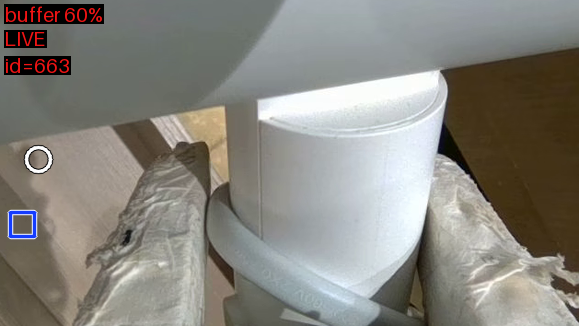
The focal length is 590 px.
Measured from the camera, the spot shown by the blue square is 489 millimetres away.
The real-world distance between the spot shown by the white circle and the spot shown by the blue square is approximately 56 millimetres.
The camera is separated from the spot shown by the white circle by 499 millimetres.
